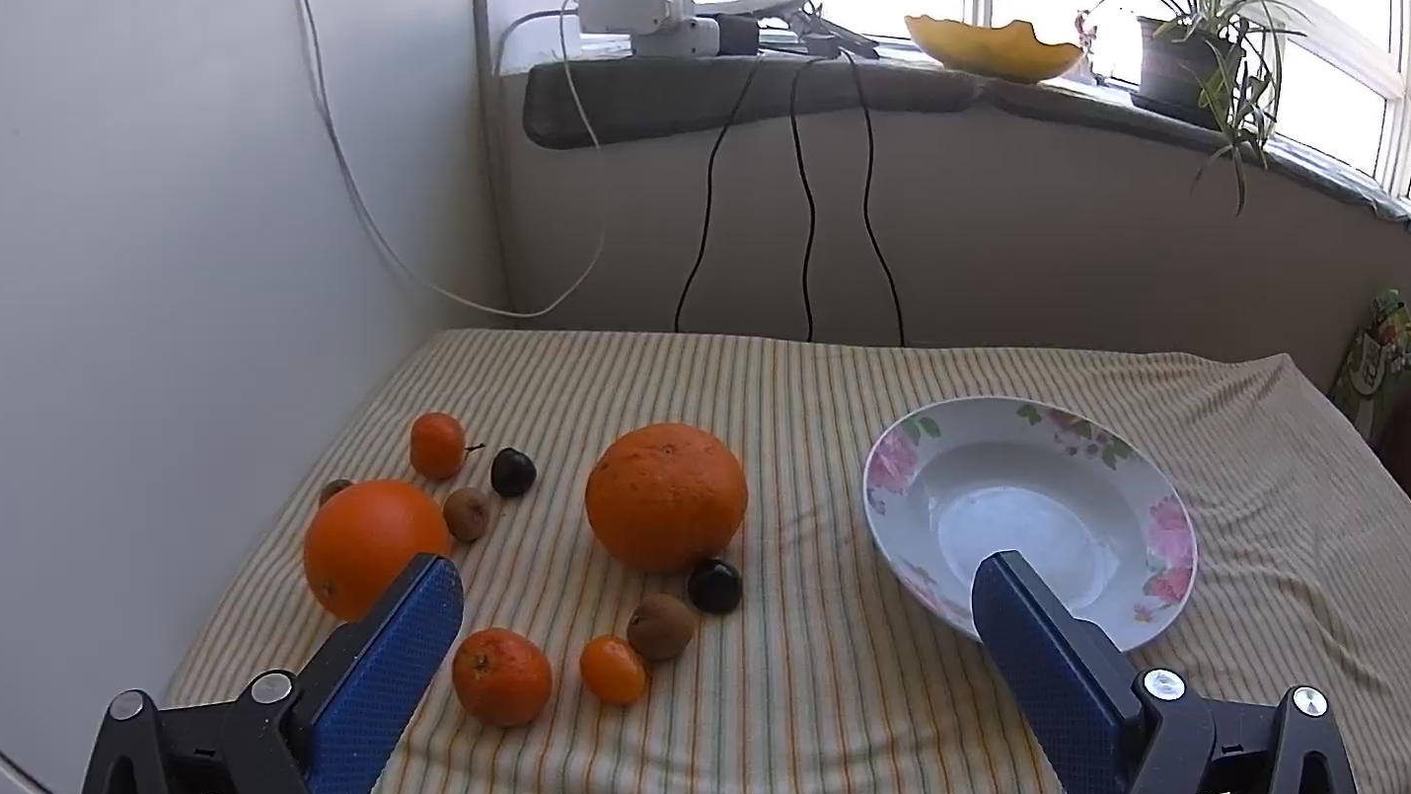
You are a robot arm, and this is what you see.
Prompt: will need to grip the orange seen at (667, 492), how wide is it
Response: roughly 3 inches

